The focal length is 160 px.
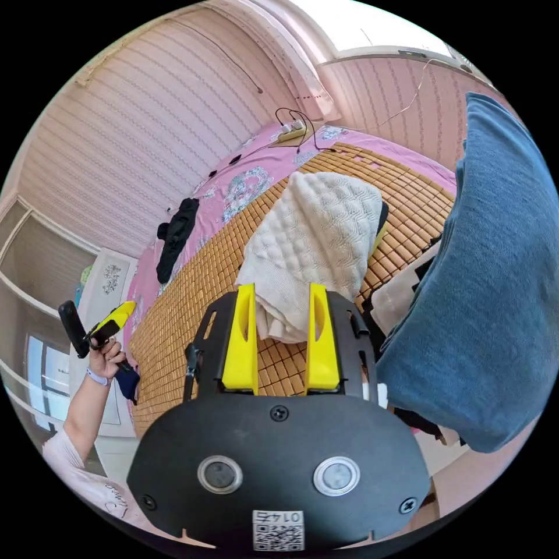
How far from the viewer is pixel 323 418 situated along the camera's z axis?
1.62 inches

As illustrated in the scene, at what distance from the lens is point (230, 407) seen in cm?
4.5

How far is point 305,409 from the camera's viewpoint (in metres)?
0.045

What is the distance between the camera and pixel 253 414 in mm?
43

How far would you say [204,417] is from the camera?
0.040m

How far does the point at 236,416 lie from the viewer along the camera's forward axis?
4.2cm

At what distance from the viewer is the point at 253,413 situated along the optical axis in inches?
1.71

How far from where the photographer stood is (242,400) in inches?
1.86

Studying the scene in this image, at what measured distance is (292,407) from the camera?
0.045 m
